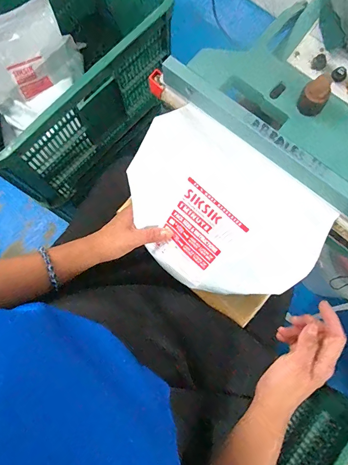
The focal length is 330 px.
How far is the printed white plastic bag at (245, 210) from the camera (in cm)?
43.1
